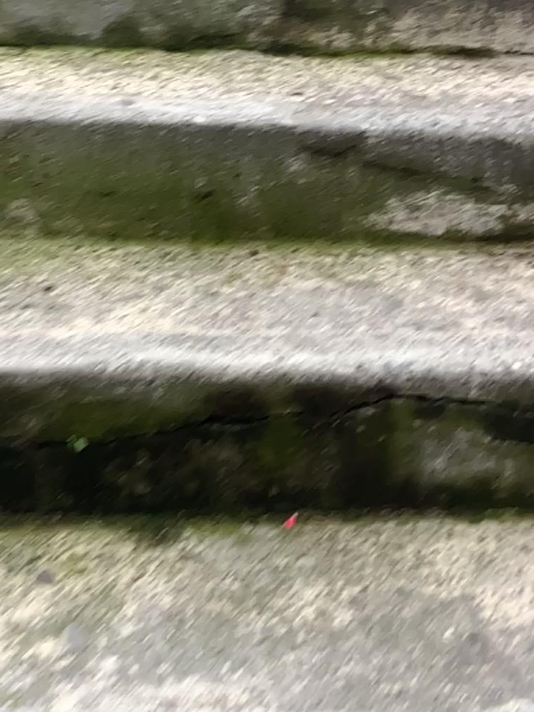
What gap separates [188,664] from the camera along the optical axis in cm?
102

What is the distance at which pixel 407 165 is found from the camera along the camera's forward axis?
1.40 meters

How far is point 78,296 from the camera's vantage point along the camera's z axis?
48.5 inches

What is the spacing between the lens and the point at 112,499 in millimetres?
1188

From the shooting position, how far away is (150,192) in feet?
4.48

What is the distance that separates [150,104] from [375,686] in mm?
699

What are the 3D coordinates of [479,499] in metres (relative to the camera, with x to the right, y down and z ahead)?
(0.22, 0.15, 1.24)

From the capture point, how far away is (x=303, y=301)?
4.14 ft

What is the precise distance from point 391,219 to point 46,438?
0.51m

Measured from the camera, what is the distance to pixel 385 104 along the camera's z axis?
1433mm

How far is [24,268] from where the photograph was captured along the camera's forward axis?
4.20 feet

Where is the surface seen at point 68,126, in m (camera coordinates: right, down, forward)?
(-0.23, -0.26, 1.32)

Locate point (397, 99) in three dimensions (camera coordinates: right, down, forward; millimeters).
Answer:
(165, -324, 1453)

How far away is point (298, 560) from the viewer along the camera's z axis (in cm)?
116
